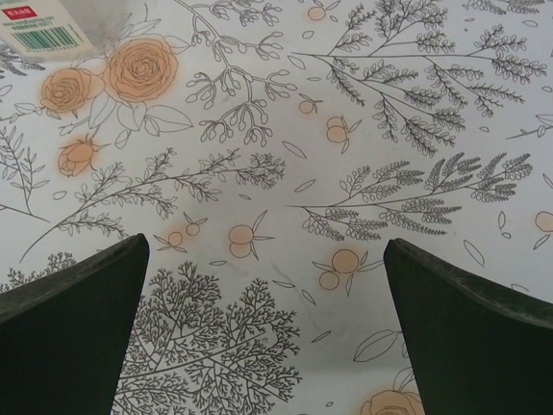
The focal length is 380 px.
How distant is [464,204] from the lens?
0.170 m

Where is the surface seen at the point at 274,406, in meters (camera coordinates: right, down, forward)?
(-0.001, 0.081, 0.156)

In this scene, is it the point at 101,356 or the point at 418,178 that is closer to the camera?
the point at 101,356

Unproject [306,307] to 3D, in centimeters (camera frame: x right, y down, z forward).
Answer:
(1.3, 4.3, 16.4)

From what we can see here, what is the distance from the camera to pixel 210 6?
0.663 feet

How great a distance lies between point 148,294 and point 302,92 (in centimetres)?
12.0

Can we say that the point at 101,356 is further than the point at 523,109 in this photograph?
No

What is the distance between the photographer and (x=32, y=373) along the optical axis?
0.078 meters

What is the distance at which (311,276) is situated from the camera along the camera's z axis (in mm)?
167

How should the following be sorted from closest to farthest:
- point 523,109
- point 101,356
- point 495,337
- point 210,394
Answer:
1. point 495,337
2. point 101,356
3. point 210,394
4. point 523,109

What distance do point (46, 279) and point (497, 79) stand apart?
205 millimetres

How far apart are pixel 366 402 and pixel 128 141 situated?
6.31 inches

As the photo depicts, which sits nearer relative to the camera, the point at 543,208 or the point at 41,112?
the point at 543,208

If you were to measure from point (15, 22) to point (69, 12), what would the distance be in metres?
0.025

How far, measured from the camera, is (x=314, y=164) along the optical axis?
17.8 centimetres

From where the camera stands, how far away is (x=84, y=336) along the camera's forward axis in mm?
99

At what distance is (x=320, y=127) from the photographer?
182mm

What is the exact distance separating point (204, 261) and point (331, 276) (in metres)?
0.057

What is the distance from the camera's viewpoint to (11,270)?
174mm

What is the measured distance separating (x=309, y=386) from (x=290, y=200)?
7.9cm

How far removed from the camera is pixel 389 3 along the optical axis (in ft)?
0.644

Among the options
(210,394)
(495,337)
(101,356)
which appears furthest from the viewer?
(210,394)

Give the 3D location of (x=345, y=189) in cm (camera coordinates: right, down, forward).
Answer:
(3.2, -0.8, 17.5)
